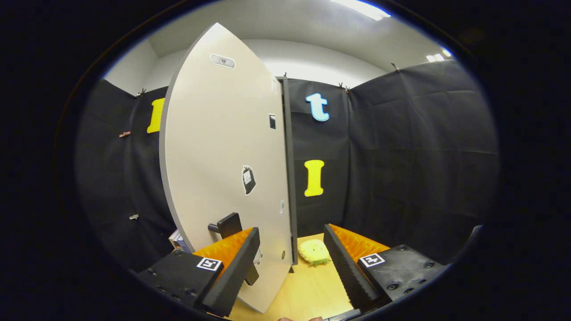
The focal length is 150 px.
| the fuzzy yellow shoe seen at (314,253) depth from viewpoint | 58.5 cm. |
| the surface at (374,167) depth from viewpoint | 83.3 cm. |
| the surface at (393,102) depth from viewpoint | 62.2 cm. |
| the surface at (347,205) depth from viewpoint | 102.7 cm. |
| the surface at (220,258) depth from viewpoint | 7.9 cm. |
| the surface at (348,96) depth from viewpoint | 96.2 cm. |
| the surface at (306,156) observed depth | 93.3 cm. |
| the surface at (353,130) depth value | 96.4 cm. |
